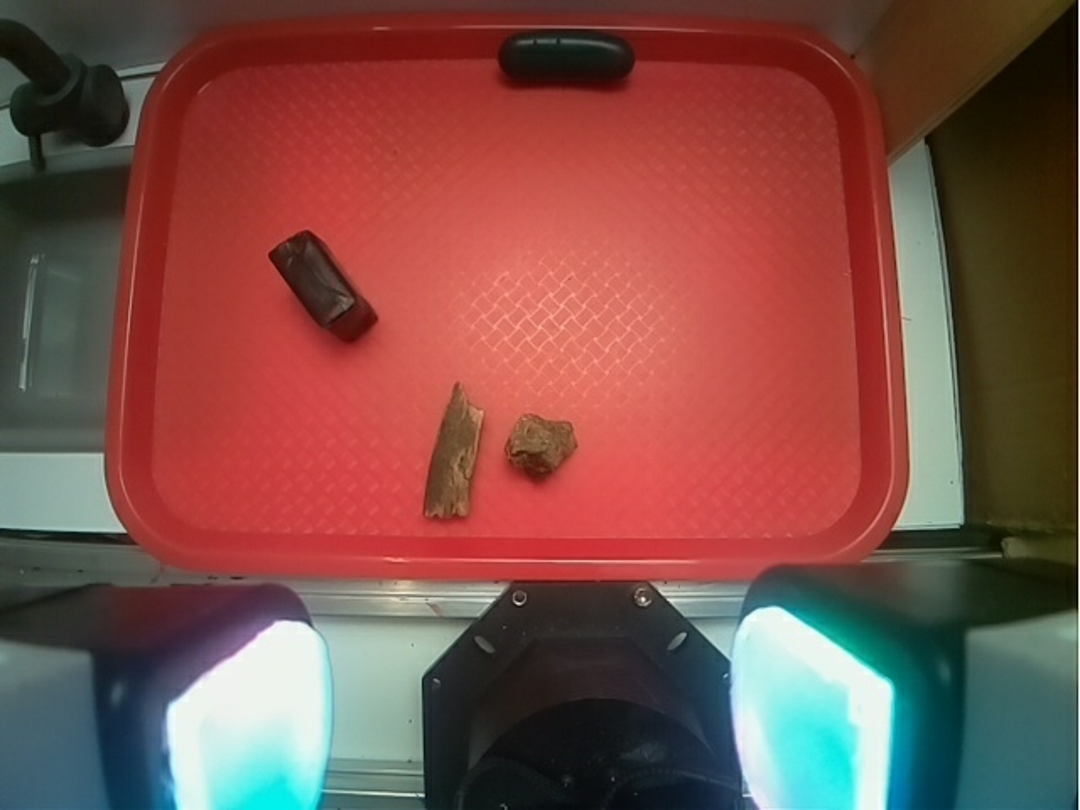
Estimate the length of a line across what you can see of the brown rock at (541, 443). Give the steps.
Actual span ≈ 3.3 cm
Edges: (526, 474), (553, 420)
Span in the image = √((553 - 526)² + (474 - 420)²) = 60 px
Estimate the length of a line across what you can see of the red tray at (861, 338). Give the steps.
Actual span ≈ 42.7 cm
Edges: (116, 296), (896, 301)
Span in the image = √((896 - 116)² + (301 - 296)²) = 780 px
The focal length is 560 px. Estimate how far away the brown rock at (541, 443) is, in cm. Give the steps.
Depth = focal length · actual span / span in the image = 560 · 3.3 / 60 = 30.8 cm
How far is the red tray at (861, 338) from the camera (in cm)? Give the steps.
Depth = focal length · actual span / span in the image = 560 · 42.7 / 780 = 30.7 cm
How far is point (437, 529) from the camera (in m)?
0.297
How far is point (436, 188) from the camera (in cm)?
31.1
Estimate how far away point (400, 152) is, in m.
0.312
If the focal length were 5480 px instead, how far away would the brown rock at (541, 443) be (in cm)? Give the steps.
Depth = focal length · actual span / span in the image = 5480 · 3.3 / 60 = 301.4 cm
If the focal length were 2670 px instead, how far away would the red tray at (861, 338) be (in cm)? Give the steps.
Depth = focal length · actual span / span in the image = 2670 · 42.7 / 780 = 146.2 cm
